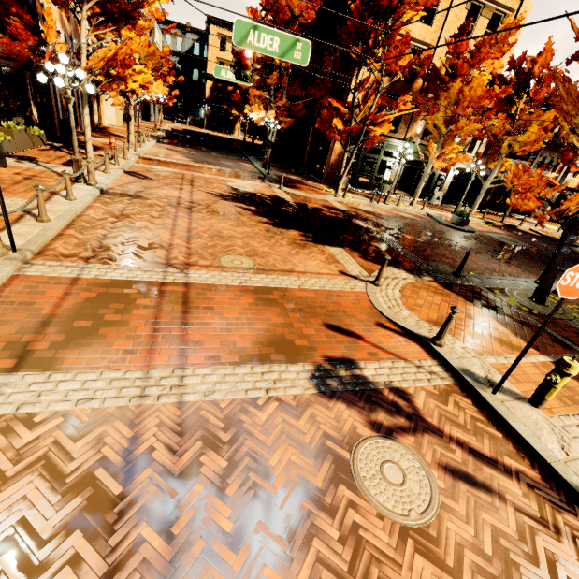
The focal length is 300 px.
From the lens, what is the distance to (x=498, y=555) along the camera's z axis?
302 centimetres

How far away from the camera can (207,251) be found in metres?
8.03

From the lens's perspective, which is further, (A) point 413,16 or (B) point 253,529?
(A) point 413,16

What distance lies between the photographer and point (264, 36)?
6499 millimetres

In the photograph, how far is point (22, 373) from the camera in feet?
12.1

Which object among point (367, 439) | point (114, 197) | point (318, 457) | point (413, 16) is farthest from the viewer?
point (413, 16)

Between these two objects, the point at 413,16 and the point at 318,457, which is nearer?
the point at 318,457

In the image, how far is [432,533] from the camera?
121 inches

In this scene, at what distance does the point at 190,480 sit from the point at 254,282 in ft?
14.7

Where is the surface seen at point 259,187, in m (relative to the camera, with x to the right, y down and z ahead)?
(-1.71, -5.78, 17.05)

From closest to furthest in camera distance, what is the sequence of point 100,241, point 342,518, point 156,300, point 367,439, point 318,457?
point 342,518
point 318,457
point 367,439
point 156,300
point 100,241

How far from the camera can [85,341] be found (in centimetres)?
435

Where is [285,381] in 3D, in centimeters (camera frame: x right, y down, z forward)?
(-6, 138, 448)

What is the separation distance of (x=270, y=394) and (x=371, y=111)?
17393 mm

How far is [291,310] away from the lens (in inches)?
247

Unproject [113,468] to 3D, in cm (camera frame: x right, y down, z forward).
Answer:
(-178, 181, 299)

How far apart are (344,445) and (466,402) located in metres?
2.47

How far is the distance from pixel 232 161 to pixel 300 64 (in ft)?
61.4

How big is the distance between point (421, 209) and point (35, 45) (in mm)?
20805

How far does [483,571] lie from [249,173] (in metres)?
21.1

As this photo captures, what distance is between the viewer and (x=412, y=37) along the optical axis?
740 inches

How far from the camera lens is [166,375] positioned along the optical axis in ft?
13.5

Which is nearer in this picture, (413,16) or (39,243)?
(39,243)
